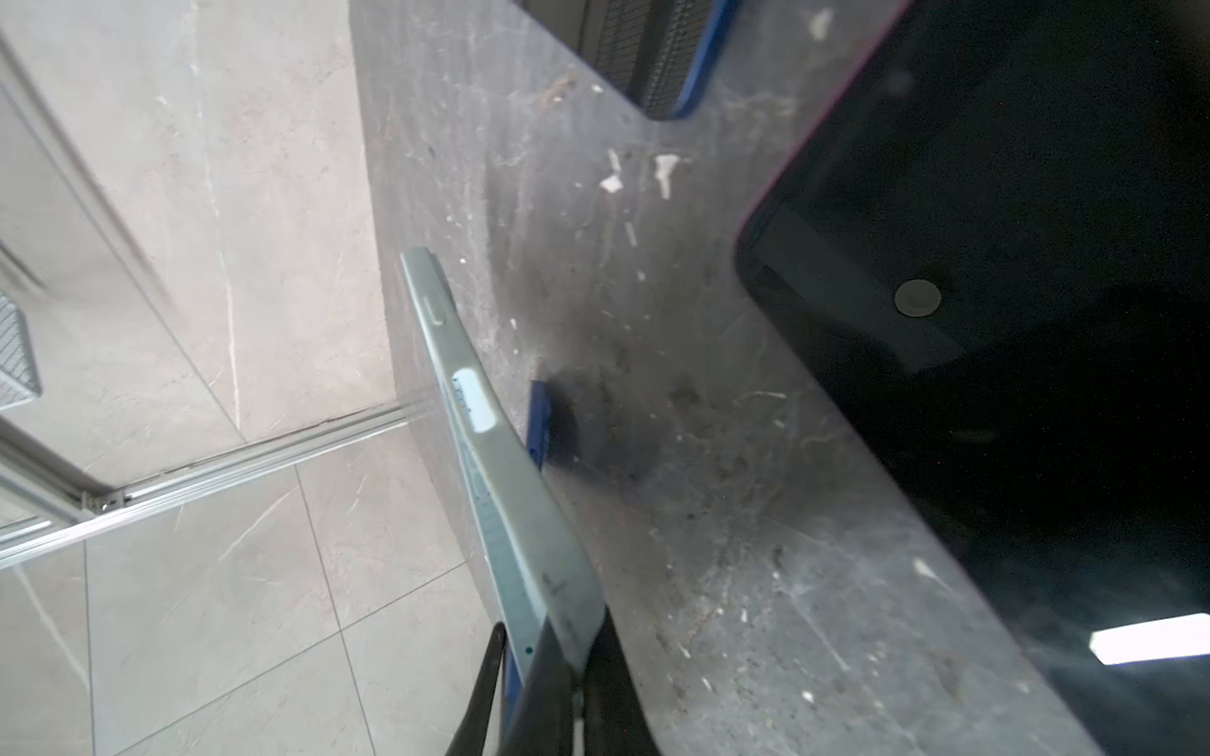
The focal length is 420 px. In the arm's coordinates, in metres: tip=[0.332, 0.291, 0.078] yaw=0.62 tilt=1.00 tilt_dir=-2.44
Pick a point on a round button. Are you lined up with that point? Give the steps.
Round button: pixel (918, 299)
Going straight down, the gripper lands at: (759, 494)
Error right in the picture: about 0.021 m
Error up in the picture: about 0.065 m
Picture right, in the arm's axes = (cos(yaw), sin(yaw)) = (cos(0.62), sin(0.62)) = (0.814, 0.581)
Picture up, in the arm's axes = (-sin(yaw), cos(yaw)) = (-0.581, 0.814)
Move = error right * picture right + error up * picture up = 0.021 * (0.814, 0.581) + 0.065 * (-0.581, 0.814) = (-0.021, 0.065) m
New position = tip + move = (0.332, 0.291) + (-0.021, 0.065) = (0.311, 0.356) m
Distance to move = sqrt((-0.021)^2 + 0.065^2) = 0.068 m
Lined up (within 0.02 m)? 0.068 >= 0.02, so no
